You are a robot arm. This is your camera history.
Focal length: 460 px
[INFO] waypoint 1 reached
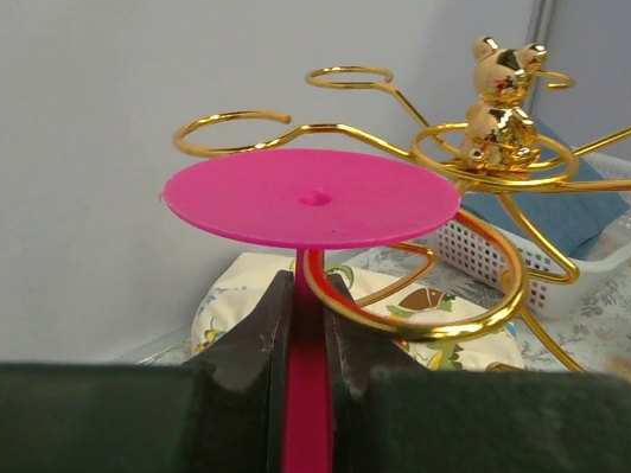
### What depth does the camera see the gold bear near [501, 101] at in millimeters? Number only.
175

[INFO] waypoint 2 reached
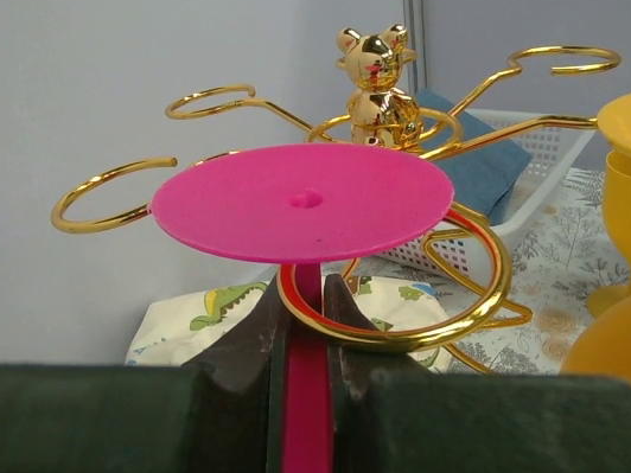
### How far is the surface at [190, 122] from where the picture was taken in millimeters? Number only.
511

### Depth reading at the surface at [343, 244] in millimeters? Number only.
94

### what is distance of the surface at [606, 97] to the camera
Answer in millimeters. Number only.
720

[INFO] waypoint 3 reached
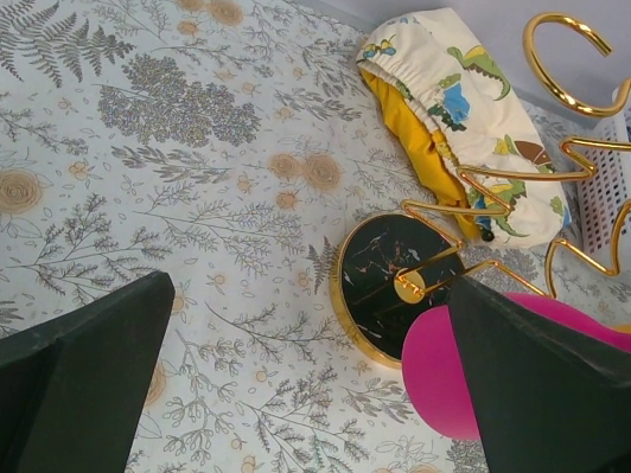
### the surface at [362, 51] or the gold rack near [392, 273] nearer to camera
gold rack near [392, 273]

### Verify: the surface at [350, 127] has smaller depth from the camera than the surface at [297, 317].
No.

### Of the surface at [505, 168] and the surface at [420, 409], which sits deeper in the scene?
surface at [505, 168]

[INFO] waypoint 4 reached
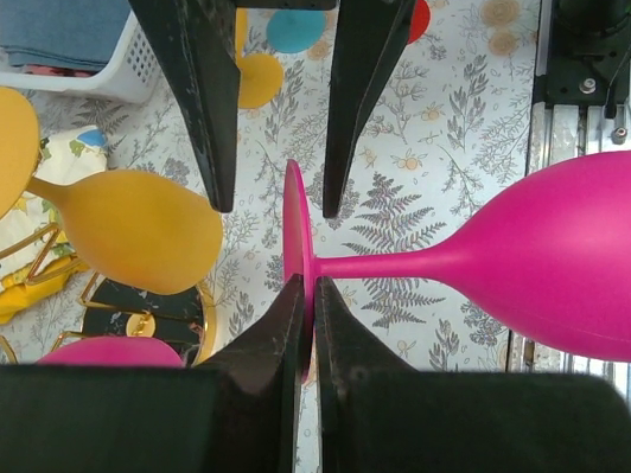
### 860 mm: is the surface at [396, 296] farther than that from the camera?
No.

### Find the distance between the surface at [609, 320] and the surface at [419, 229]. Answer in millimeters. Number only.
312

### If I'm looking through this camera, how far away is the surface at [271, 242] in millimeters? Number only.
488

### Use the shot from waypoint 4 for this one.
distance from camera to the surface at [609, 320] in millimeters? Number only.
138

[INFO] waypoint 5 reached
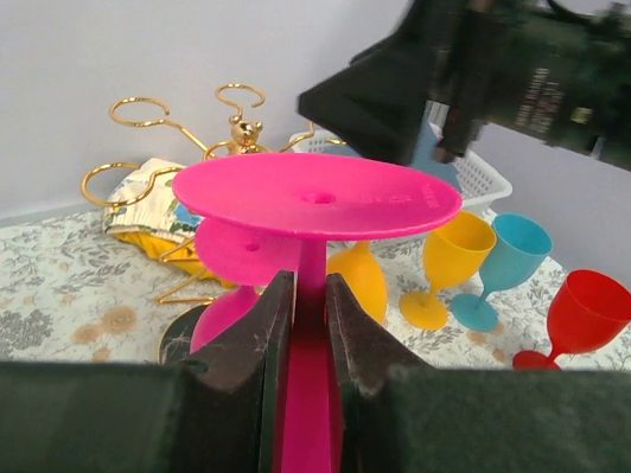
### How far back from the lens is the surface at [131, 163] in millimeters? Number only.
763

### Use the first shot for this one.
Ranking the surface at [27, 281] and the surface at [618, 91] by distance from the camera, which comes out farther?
surface at [618, 91]

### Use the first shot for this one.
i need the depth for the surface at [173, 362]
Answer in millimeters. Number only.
485

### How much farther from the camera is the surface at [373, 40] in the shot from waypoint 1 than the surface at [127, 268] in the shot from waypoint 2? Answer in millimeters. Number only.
79

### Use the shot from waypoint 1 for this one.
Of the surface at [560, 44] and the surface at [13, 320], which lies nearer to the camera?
surface at [13, 320]

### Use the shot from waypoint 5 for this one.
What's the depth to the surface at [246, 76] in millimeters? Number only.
771

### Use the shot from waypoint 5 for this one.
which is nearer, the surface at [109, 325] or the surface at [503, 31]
surface at [503, 31]

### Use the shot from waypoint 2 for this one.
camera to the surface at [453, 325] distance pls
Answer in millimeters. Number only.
88

